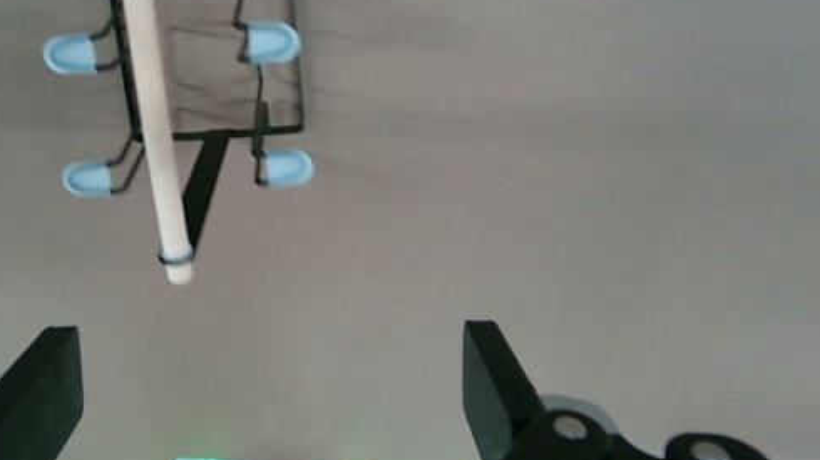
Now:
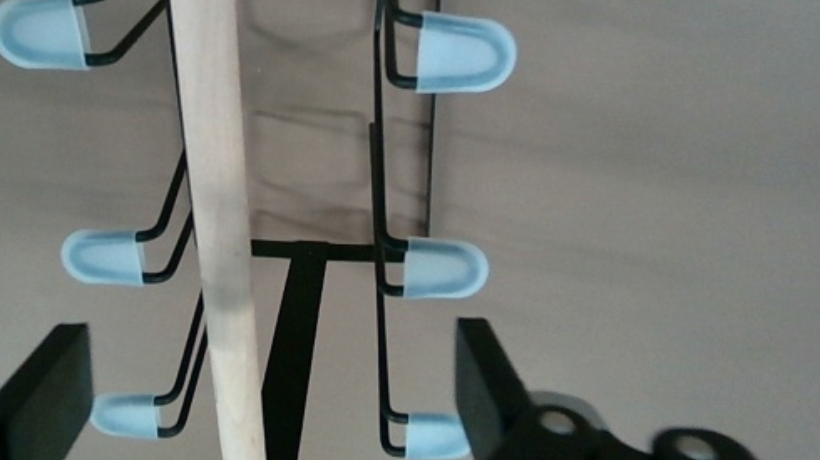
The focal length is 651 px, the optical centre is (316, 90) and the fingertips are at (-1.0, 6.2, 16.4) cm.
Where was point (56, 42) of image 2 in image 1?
out of view
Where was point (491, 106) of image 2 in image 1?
[335, 9]
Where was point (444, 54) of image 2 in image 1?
out of view
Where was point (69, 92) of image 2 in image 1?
[40, 13]
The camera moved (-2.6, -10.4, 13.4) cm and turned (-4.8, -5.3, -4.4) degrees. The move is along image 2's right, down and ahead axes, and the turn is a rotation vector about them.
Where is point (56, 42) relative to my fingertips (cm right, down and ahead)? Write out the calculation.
Match in image 1: out of view, so can't triangulate
Depth: about 16.5 cm
Right of the camera = (x - centre x) * depth / focal length = (56 - 316) * 16.5 / 651 = -6.6 cm
Down from the camera = (y - centre y) * depth / focal length = (42 - 90) * 16.5 / 651 = -1.2 cm
Offset = (right, down, depth) - fingertips = (-6.6, -1.2, 16.5) - (-1.0, 6.2, 16.4) = (-5.6, -7.4, 0.1) cm
Would the fingertips close on that exact spot? no
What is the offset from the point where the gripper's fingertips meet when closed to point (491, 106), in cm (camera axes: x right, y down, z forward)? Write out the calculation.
Match in image 1: (335, 9)
Lens distortion: small
With the camera's turn undone = (335, 9) rotated by (4.8, 5.3, 4.4) degrees = (405, -44)
Disparity in y = -44 - 106 = -150 px
Pixels from centre = -44 - 90 = -134 px
Depth = (focal length * move down - pixels from centre * move ahead) / disparity = (651 * (-10.4) - (-134) * 13.4) / (-150) = (-6770.4 - (-1795.6)) / (-150) = -4974.8 / (-150) = 33.2 cm
Right of the camera = (x - centre x) * depth / focal length = (491 - 316) * 33.2 / 651 = 8.9 cm
Down from the camera = (y - centre y) * depth / focal length = (106 - 90) * 33.2 / 651 = 0.8 cm
Offset = (right, down, depth) - fingertips = (8.9, 0.8, 33.2) - (-1.0, 6.2, 16.4) = (9.9, -5.4, 16.8) cm
Would the fingertips close on that exact spot? no
